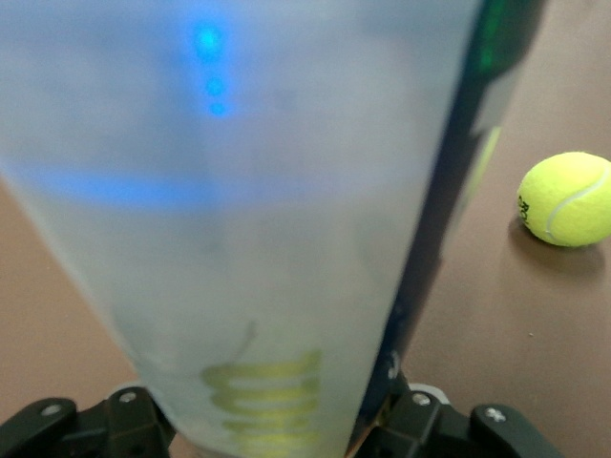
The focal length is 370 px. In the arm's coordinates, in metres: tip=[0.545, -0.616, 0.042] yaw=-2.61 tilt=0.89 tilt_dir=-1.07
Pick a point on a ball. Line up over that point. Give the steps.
Ball: pixel (565, 191)
Spot straight below the gripper: (285, 372)
Offset right in the picture ≈ 0.184 m
Offset up in the picture ≈ 0.122 m
Picture right, in the arm's axes = (cos(yaw), sin(yaw)) = (cos(-2.61), sin(-2.61)) = (-0.862, -0.507)
Picture up, in the arm's axes = (-sin(yaw), cos(yaw)) = (0.507, -0.862)
Move = offset right · picture right + offset up · picture up = 0.184 · (-0.862, -0.507) + 0.122 · (0.507, -0.862) = (-0.097, -0.198) m
Goal = tip + move = (0.545, -0.616) + (-0.097, -0.198) = (0.448, -0.814) m
Distance to move = √((-0.097)² + (-0.198)²) = 0.220 m
Already lined up (within 0.02 m)? 0.220 ≥ 0.02, so no
